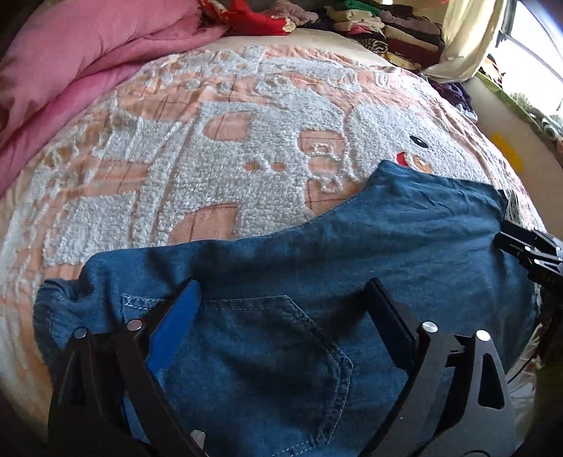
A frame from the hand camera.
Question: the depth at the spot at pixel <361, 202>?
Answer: 13.6 cm

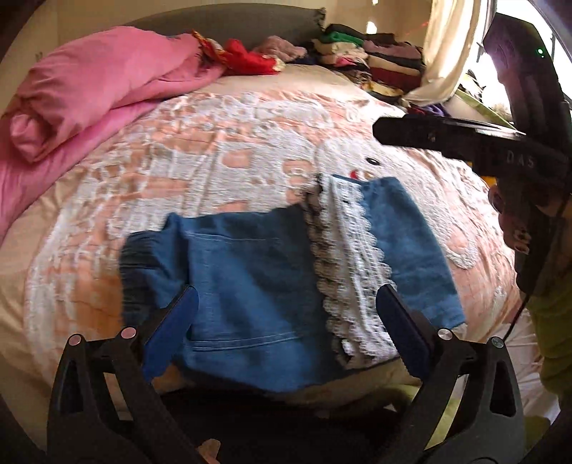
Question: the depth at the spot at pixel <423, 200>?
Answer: 30.8 cm

